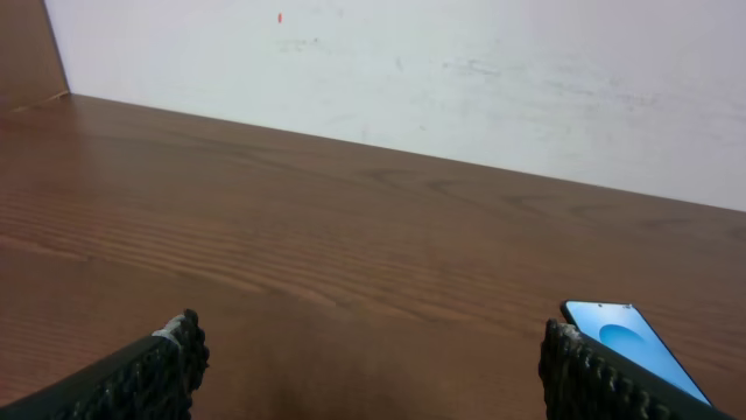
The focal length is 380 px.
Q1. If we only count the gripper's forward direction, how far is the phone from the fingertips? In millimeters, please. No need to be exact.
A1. 188 millimetres

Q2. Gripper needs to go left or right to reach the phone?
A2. right

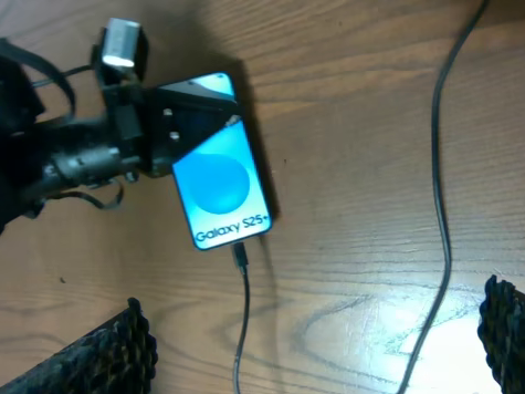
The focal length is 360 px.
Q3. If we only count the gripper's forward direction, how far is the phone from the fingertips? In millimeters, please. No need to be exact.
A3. 240 millimetres

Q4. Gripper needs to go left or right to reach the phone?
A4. left

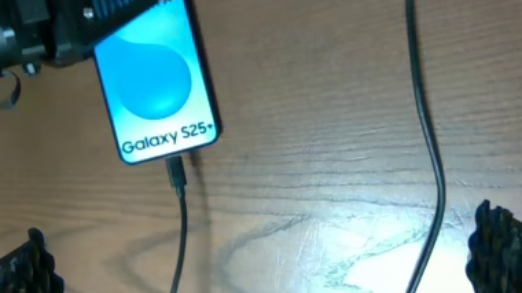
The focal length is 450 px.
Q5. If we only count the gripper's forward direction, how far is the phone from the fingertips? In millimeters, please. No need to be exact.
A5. 243 millimetres

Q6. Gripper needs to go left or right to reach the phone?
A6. left

